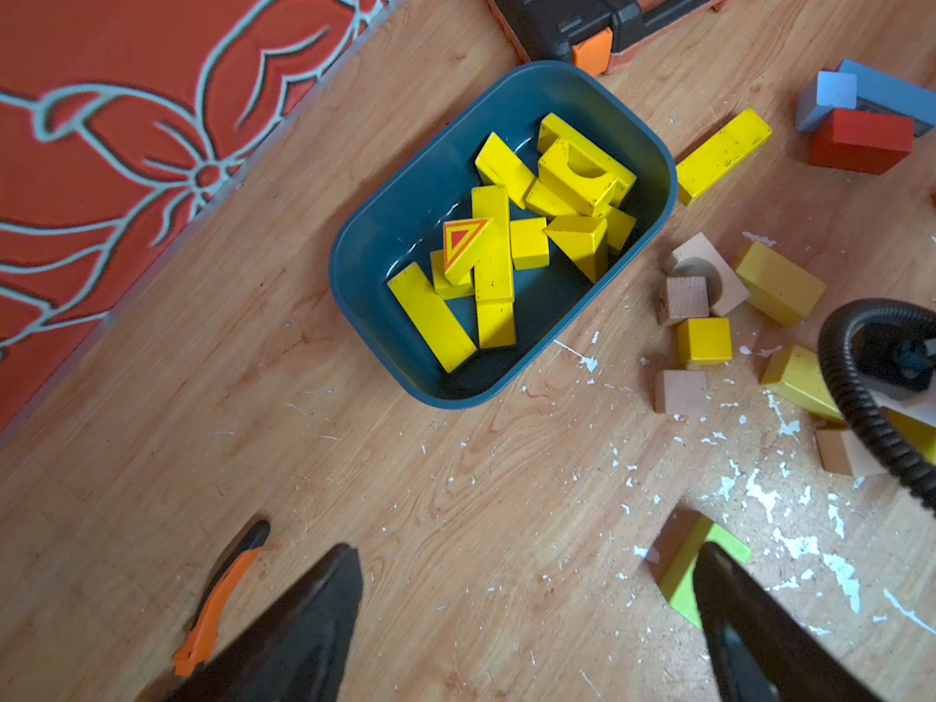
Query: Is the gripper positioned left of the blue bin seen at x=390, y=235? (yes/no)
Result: no
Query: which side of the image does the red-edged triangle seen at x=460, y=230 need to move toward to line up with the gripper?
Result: right
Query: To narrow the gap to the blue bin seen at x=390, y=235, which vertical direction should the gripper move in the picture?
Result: up
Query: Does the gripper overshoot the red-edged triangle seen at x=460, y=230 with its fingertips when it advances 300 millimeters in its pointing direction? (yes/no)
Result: yes
